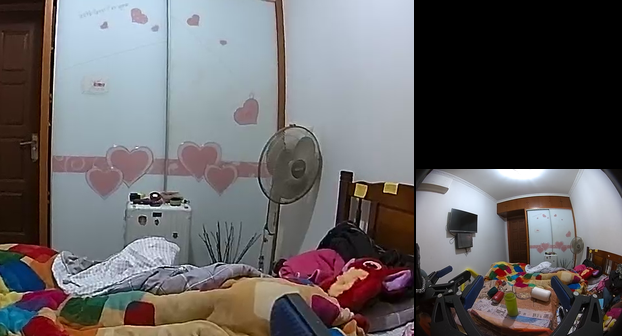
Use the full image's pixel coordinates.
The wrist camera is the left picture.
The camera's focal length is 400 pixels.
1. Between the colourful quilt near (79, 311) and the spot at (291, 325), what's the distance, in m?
1.006 meters
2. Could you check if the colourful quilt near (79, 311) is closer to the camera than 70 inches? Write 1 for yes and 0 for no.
1
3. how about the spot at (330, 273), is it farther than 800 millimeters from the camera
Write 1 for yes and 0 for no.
1
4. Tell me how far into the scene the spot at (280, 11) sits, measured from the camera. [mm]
2615 millimeters
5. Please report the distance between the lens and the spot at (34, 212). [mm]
2803 millimeters
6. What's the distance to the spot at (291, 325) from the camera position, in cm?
11.2 centimeters
